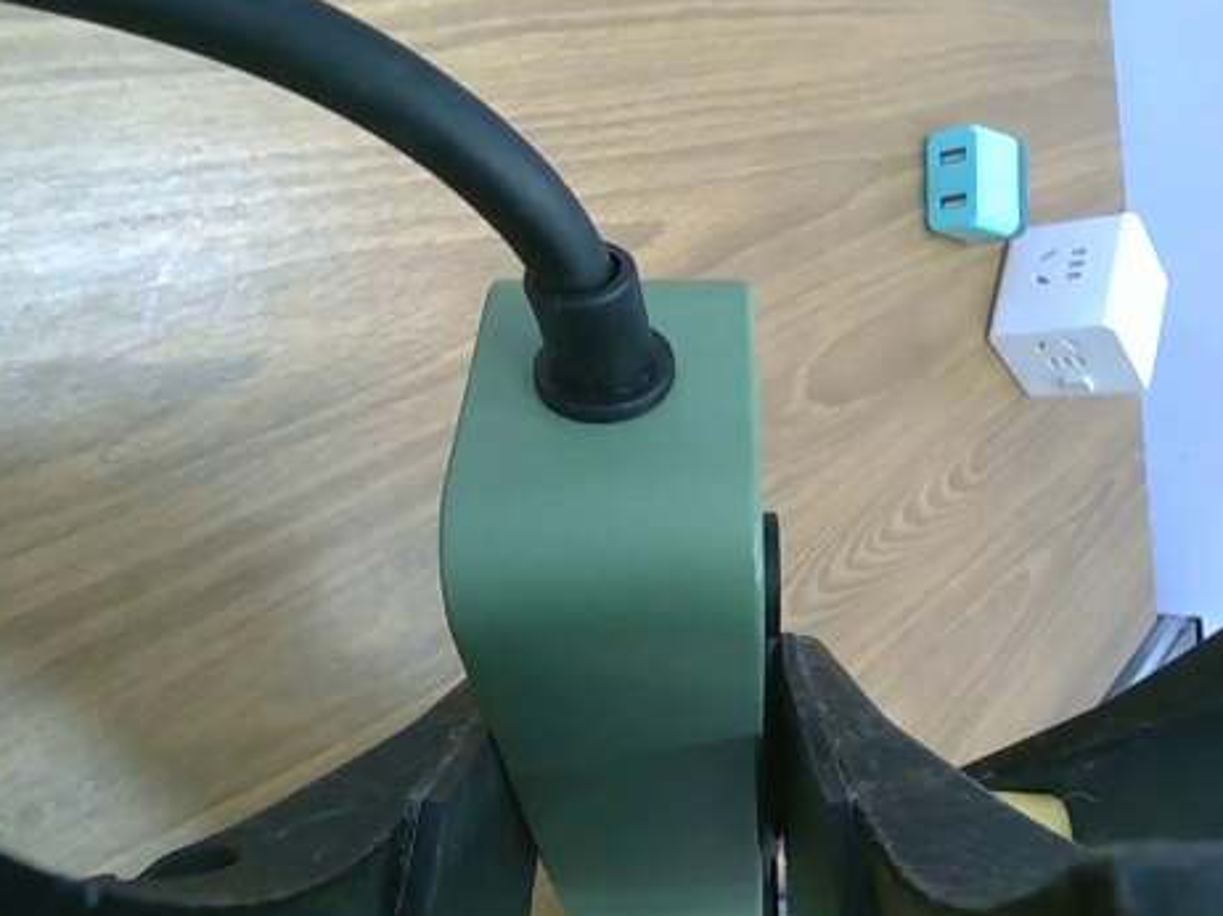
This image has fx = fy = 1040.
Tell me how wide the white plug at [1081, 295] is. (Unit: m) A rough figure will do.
0.08
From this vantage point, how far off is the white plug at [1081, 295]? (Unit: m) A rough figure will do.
0.46
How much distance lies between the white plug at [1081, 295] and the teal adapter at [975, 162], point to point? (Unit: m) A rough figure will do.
0.08
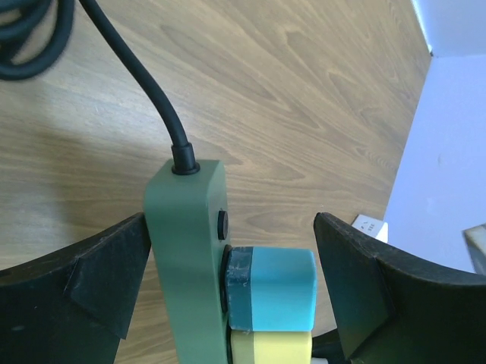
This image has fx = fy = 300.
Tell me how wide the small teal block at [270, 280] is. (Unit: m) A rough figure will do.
0.04
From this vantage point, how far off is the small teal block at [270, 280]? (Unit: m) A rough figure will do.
0.14
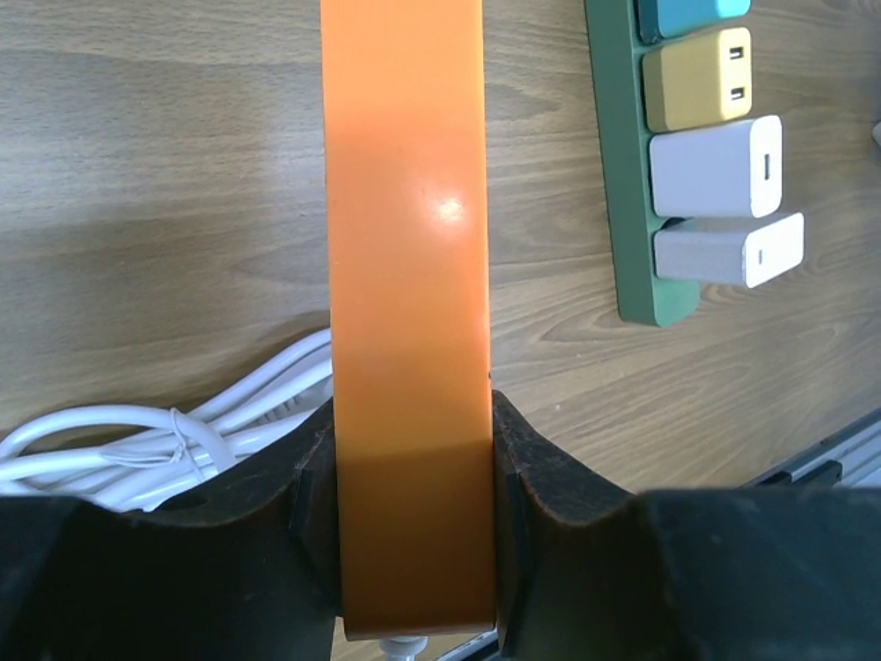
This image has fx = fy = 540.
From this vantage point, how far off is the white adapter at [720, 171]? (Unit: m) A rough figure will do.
0.26
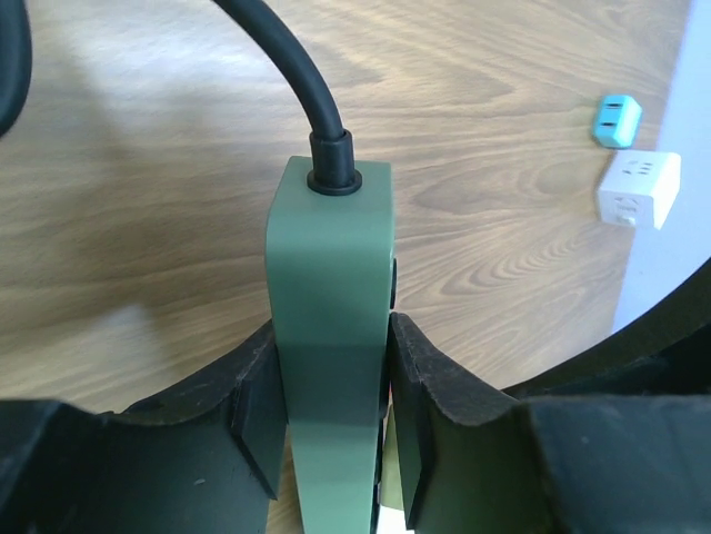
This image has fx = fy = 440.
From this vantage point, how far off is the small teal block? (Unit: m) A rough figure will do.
0.40
